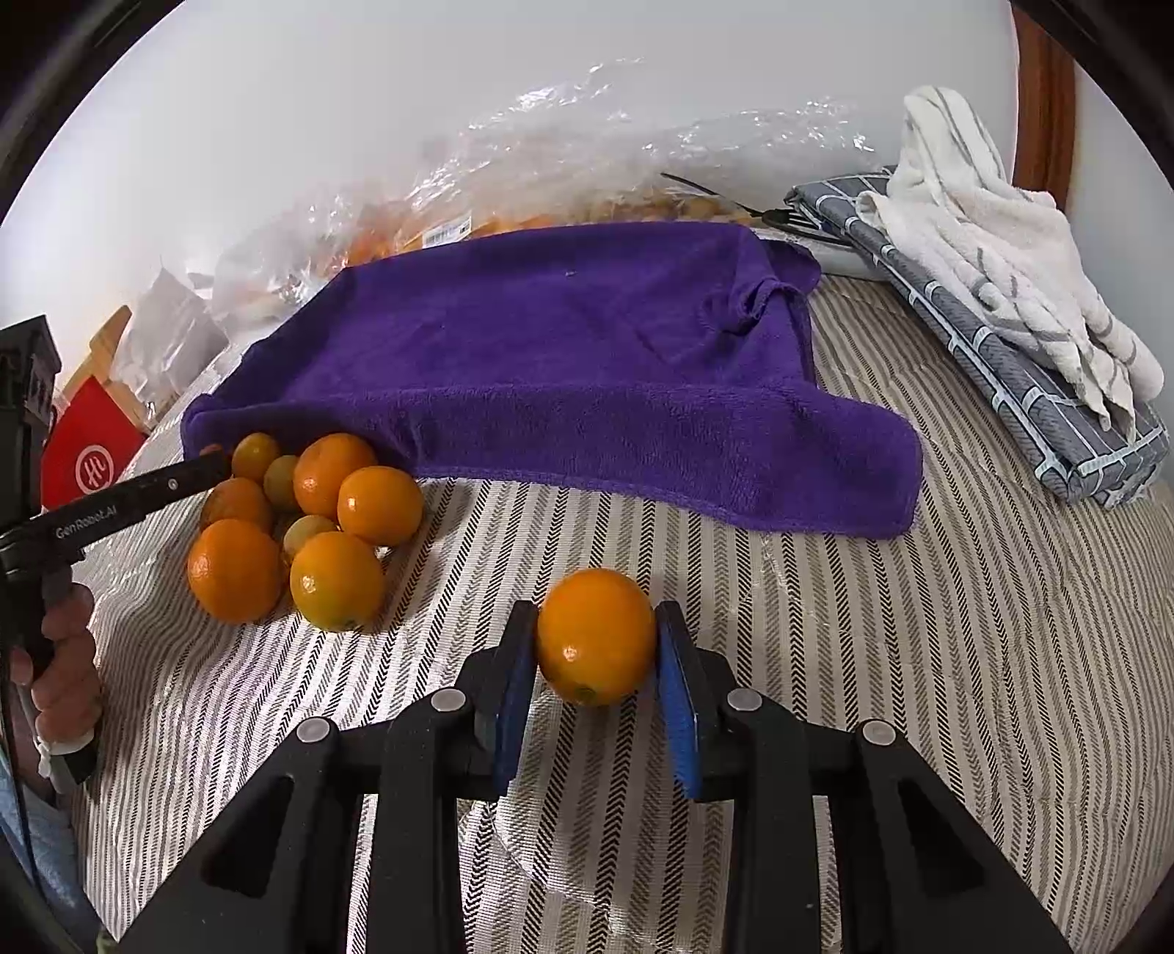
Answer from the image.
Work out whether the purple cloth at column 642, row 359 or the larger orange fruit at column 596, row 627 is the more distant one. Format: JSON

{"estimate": "purple cloth"}

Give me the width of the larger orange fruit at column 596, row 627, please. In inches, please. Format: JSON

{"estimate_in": 1.1}

